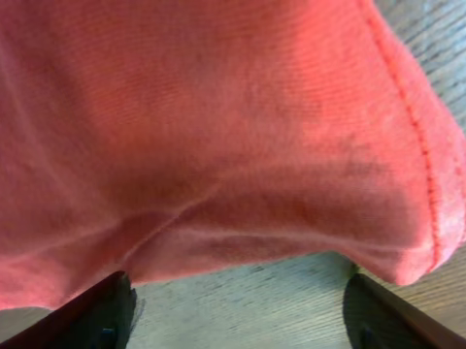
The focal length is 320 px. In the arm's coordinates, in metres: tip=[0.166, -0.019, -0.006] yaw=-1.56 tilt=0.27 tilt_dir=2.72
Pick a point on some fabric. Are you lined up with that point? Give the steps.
Fabric: pixel (177, 139)
Where the gripper would land: (240, 268)
Gap right in the picture ≈ -0.012 m
Gap up in the picture ≈ 0.052 m
Picture right, in the arm's axes = (cos(yaw), sin(yaw)) = (cos(-1.56), sin(-1.56)) = (0.011, -1.000)
Picture up, in the arm's axes = (-sin(yaw), cos(yaw)) = (1.000, 0.011)
Move = gap right × picture right + gap up × picture up = -0.012 × (0.011, -1.000) + 0.052 × (1.000, 0.011) = (0.052, 0.013) m
New position = tip + move = (0.166, -0.019) + (0.052, 0.013) = (0.218, -0.006) m
Distance to move = √(0.052² + 0.013²) = 0.054 m
Lined up (within 0.02 m)? 0.054 ≥ 0.02, so no
